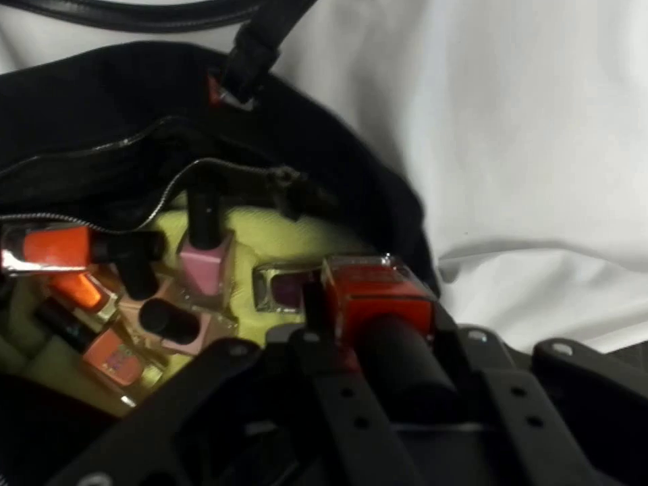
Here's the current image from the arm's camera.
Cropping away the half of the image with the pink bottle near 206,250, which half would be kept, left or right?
right

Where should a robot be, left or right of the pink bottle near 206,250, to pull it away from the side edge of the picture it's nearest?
right

